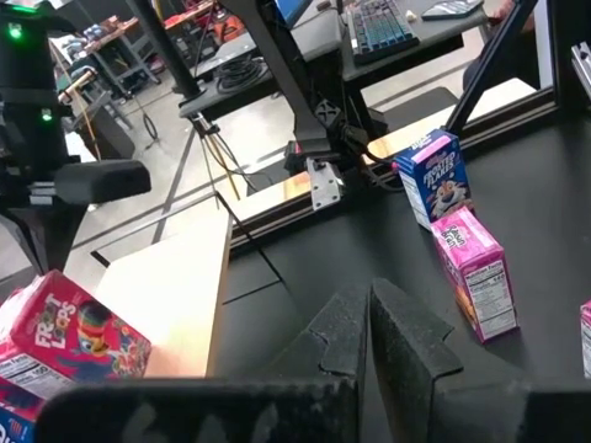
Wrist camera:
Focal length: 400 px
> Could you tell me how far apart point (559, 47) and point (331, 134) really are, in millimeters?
~346 millimeters
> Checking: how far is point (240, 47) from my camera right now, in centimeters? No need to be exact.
About 115 centimeters from the camera.
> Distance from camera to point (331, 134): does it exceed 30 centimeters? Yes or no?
Yes
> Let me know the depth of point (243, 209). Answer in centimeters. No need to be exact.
Estimated at 82 centimeters.
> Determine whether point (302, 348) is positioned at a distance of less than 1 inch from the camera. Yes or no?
No
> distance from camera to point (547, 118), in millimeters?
Maybe 591 millimeters.
